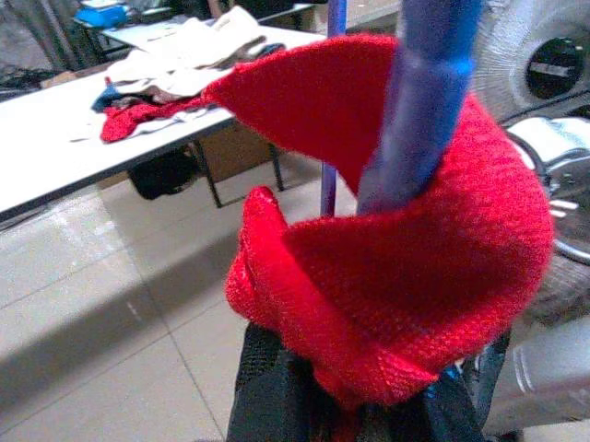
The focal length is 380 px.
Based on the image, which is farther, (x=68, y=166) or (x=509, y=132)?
(x=68, y=166)

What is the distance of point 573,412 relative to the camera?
0.399 meters

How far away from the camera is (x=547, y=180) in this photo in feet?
0.911

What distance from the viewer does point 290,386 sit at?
61mm

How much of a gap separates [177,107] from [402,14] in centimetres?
79.8

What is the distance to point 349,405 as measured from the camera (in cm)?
6.2

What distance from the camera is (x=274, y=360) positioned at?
72 millimetres

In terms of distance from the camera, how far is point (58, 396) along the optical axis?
3.331 feet

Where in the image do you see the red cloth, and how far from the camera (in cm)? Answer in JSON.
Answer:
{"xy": [368, 277], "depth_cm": 5.4}

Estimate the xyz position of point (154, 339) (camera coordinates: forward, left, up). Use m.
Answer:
(1.128, 0.441, -0.353)

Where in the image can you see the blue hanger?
(425, 102)

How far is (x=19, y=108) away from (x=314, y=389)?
120.8cm

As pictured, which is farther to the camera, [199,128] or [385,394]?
[199,128]

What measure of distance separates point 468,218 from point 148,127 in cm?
81.9

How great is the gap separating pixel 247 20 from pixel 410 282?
93.5 centimetres

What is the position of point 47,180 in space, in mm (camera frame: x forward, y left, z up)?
(687, 470, 79)

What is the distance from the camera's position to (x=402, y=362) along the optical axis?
2.11 inches

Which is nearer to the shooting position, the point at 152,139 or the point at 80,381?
the point at 152,139

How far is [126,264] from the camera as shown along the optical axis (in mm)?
1377
